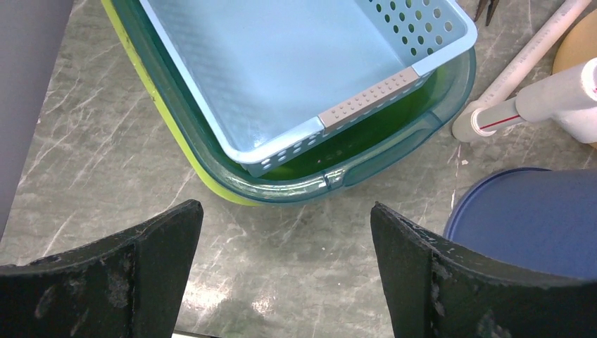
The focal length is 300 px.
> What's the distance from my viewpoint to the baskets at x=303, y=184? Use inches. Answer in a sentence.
The baskets at x=303, y=184 lies at roughly 8.7 inches from the camera.
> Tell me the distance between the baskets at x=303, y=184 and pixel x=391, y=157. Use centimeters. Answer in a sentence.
The baskets at x=303, y=184 and pixel x=391, y=157 are 7.3 centimeters apart.
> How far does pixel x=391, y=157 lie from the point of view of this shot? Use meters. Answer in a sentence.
Measured from the camera, pixel x=391, y=157 is 0.235 meters away.
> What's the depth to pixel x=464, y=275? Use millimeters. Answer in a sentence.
From the lens, pixel x=464, y=275 is about 66 millimeters away.
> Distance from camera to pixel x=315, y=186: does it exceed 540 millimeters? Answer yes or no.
No.
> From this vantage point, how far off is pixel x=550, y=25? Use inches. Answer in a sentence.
Looking through the camera, pixel x=550, y=25 is about 15.0 inches away.
